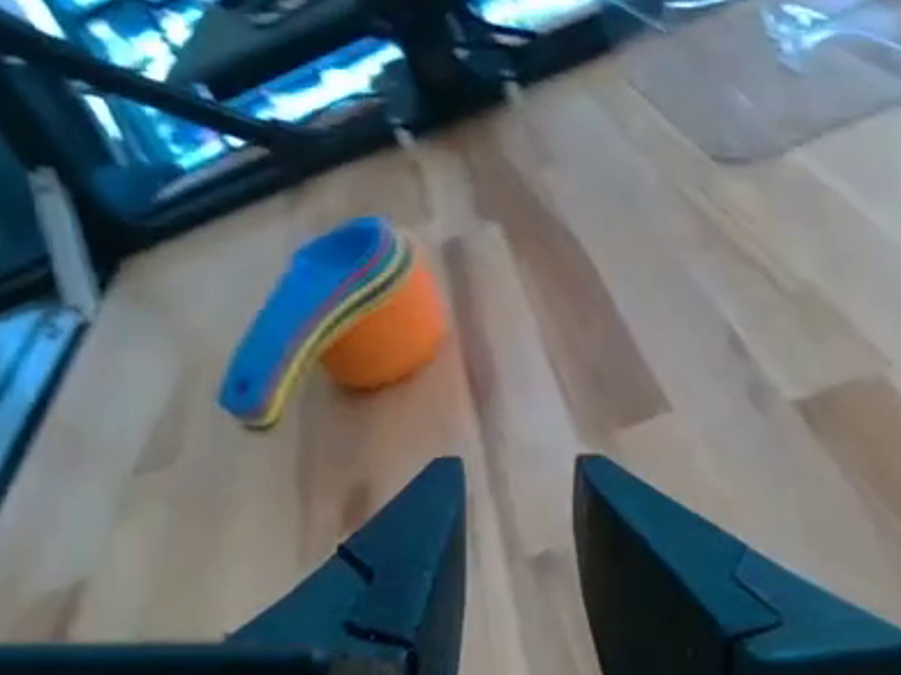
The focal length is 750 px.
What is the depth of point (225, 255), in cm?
66.0
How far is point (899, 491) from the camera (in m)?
0.26
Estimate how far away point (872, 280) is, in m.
0.35
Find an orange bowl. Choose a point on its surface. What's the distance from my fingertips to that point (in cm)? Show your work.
Where the fingertips would meet: at (531, 488), depth: about 10.9 cm
Orange bowl: at (386, 345), depth: about 40.4 cm
Ahead = object depth - fingertip depth = 40.4 - 10.9 = 29.5 cm
Right of the fingertips: about -4.9 cm
Down from the fingertips: about -2.7 cm
Total distance = sqrt(ahead^2 + right^2 + down^2) = sqrt(29.5^2 + (-4.9)^2 + (-2.7)^2) = 30.0 cm
